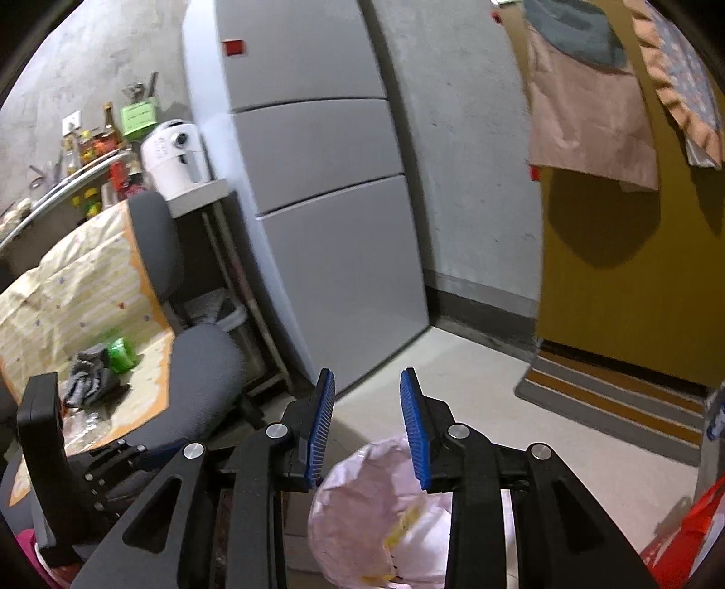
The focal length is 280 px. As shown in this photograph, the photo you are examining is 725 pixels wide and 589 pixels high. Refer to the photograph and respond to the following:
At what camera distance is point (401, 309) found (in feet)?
3.192

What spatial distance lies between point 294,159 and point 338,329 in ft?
1.596

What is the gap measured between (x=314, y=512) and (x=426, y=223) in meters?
0.945

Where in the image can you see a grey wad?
[89,381]

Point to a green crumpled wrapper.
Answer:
(120, 356)

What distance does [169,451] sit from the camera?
23.0cm

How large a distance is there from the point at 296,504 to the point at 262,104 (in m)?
0.976

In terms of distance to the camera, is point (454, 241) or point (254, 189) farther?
point (454, 241)

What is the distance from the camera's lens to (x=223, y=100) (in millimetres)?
461

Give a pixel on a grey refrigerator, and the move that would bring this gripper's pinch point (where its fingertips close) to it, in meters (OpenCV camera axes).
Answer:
(326,226), offset (-0.101, -0.252, 0.572)

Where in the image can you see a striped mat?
(612, 403)

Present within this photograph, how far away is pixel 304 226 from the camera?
66.2cm

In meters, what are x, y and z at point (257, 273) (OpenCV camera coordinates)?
(-0.339, -0.110, 0.827)

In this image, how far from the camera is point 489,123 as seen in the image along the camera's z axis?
0.606 metres

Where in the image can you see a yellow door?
[635,280]

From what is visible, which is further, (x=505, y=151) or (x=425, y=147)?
(x=425, y=147)

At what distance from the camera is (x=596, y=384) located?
0.614 metres

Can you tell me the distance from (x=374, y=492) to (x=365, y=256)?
620mm

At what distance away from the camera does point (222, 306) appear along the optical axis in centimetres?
85.1

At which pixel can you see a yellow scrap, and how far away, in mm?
(401,528), 421 mm

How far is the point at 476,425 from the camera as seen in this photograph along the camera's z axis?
0.672m

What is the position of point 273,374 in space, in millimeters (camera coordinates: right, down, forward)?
(-320, 227, 917)

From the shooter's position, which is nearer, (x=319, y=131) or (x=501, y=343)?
(x=319, y=131)
